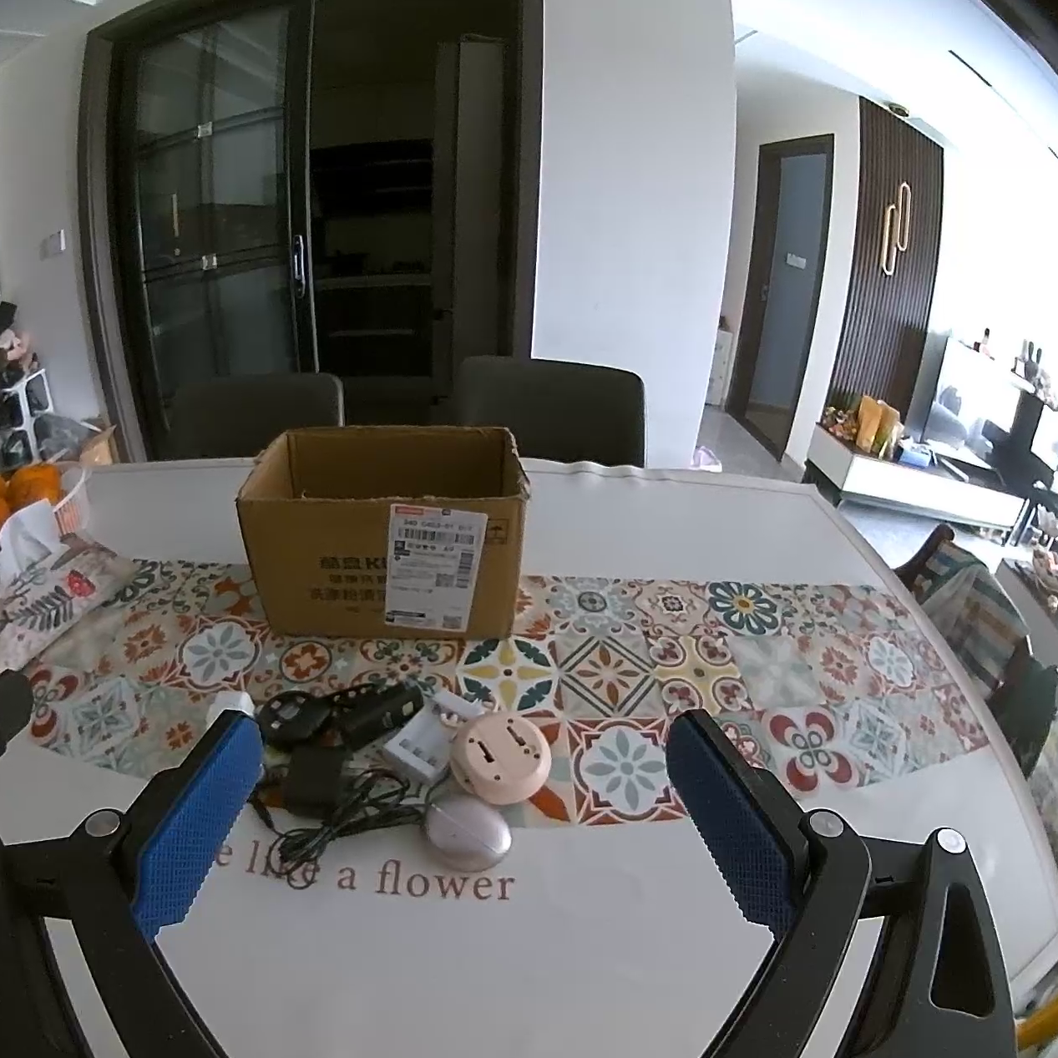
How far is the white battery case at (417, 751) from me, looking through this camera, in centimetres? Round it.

38

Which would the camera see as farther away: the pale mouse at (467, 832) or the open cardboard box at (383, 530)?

open cardboard box

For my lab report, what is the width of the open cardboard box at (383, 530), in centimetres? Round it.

24

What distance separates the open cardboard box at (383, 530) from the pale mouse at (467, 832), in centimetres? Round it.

24

